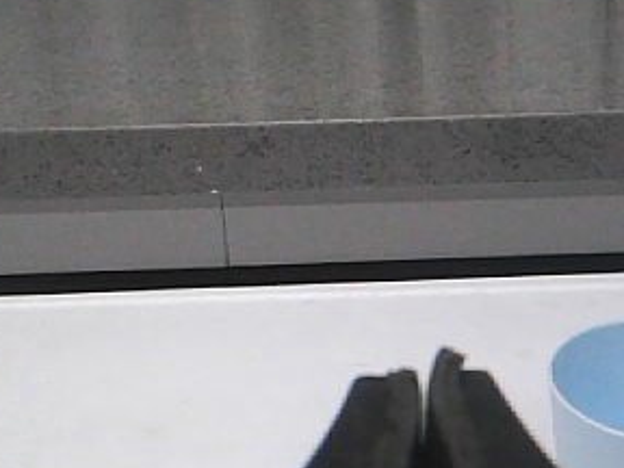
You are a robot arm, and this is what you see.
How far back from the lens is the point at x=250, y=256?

60.0 centimeters

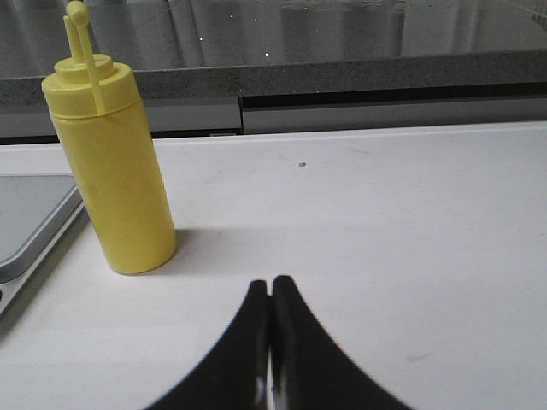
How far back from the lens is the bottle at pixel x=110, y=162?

29.8 centimeters

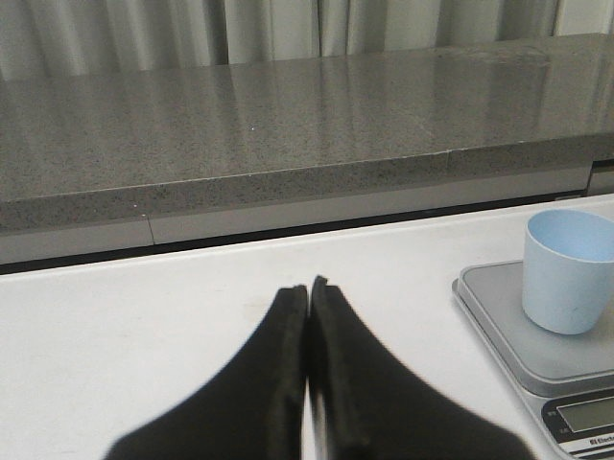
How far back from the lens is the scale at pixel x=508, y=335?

39.2 centimeters

